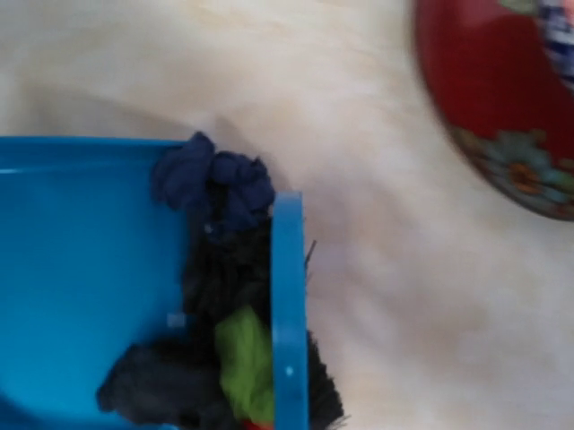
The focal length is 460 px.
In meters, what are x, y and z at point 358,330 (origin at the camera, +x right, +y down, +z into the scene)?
(0.033, 0.050, 0.193)

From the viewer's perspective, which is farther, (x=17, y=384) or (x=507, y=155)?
(x=507, y=155)

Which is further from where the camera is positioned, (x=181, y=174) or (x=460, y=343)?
(x=460, y=343)

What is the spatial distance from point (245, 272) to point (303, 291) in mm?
42

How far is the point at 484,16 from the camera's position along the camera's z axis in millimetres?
214

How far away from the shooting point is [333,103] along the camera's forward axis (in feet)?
0.67

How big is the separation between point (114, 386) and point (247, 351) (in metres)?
0.06

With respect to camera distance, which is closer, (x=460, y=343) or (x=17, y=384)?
(x=17, y=384)

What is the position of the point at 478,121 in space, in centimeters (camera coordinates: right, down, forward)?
(9.2, -4.4, 20.3)

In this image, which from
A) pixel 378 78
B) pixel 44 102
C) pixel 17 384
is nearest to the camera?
pixel 17 384

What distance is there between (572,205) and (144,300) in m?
0.20

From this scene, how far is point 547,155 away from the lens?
20.7 centimetres

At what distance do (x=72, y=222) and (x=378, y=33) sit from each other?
0.17 m

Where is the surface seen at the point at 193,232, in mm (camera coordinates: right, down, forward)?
(-37, 7, 188)

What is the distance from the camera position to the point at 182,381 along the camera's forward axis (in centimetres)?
16.8

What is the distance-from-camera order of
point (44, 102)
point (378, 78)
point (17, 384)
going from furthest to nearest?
point (378, 78) → point (44, 102) → point (17, 384)

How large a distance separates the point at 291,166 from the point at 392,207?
0.05m

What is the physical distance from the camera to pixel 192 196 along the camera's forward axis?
0.18m

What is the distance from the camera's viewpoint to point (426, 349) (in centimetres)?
19.5

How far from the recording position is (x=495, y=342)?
0.20 meters

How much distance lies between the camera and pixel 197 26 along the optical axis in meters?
0.20

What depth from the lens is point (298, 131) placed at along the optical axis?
201mm

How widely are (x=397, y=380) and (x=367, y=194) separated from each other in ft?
0.27
